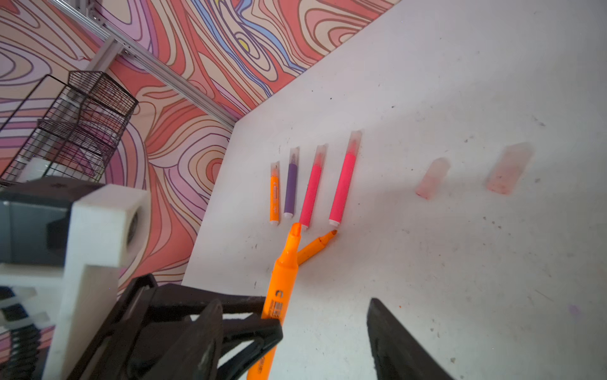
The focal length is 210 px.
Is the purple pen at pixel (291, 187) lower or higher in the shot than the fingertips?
higher
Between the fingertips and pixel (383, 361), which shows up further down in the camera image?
pixel (383, 361)
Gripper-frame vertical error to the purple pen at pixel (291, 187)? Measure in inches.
down by 3.1
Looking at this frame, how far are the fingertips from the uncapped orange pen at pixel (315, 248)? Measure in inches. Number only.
7.6
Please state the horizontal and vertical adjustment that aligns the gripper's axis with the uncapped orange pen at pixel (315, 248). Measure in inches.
right by 1.4, down by 4.1
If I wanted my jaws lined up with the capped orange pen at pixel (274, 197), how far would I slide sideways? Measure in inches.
left by 1.1
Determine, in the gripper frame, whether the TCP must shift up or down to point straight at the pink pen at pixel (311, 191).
down
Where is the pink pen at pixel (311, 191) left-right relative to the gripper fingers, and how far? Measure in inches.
right by 1.4
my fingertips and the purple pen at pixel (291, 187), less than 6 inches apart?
no
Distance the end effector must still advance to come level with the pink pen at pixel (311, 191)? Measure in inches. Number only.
9.2
